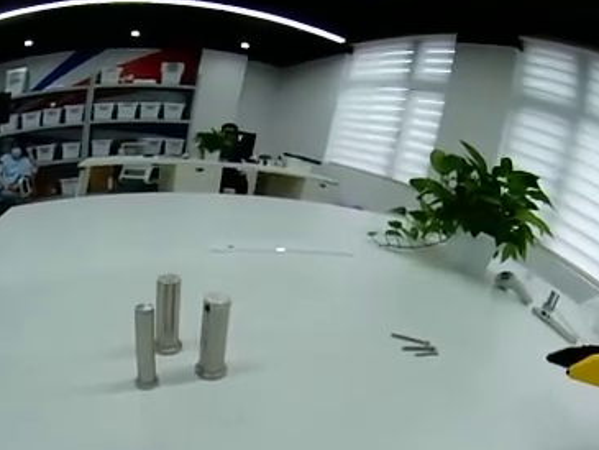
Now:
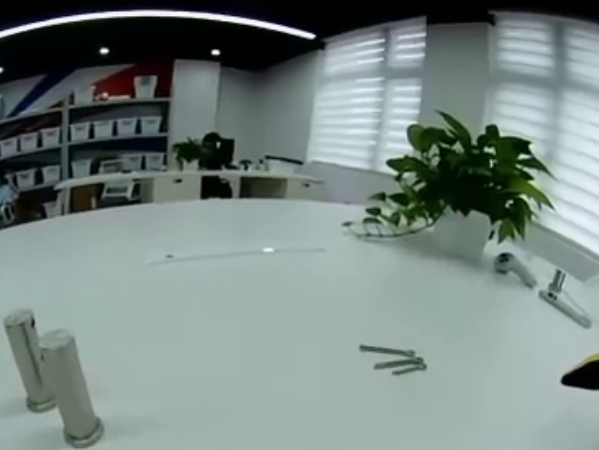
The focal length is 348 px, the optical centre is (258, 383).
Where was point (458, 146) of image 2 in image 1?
[475, 174]
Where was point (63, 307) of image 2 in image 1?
[152, 278]
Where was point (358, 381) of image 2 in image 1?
[385, 359]
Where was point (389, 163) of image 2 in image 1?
[411, 181]
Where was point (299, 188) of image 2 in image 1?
[315, 187]
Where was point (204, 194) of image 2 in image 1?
[224, 186]
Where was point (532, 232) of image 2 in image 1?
[534, 253]
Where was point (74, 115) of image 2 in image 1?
[99, 95]
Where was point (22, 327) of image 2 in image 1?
[173, 287]
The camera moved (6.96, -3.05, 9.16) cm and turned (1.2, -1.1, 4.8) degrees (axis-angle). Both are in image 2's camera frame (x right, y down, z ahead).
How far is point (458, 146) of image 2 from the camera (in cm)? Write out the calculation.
Match in image 1: (475, 174)
Lens distortion: too large to triangulate
Depth ~ 57.5 cm
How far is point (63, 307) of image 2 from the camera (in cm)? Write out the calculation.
Match in image 1: (152, 278)
Lens distortion: too large to triangulate
Depth ~ 31.5 cm
